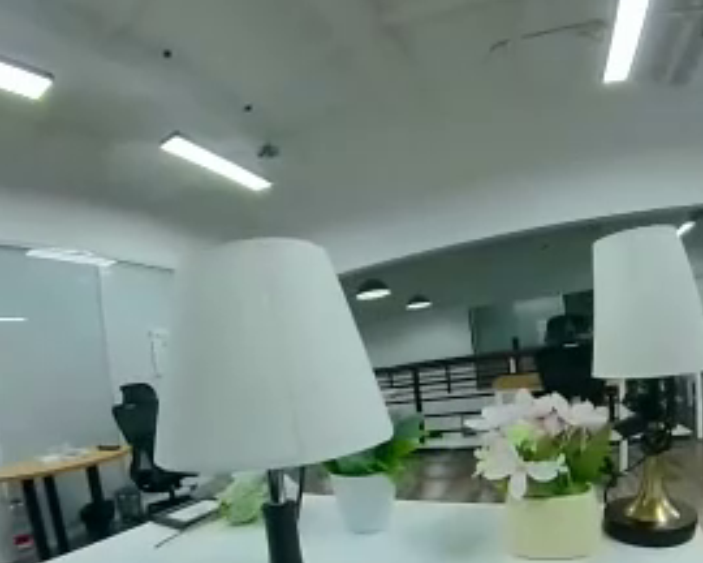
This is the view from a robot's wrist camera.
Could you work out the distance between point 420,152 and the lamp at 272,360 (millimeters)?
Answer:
4030 millimeters
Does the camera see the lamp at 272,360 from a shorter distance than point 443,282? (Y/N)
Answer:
Y
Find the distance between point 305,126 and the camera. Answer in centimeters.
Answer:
424.9 centimeters
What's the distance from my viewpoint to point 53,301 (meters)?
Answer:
2.602 meters
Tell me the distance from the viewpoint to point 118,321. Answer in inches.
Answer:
121.5 inches
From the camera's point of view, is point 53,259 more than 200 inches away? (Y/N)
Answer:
N
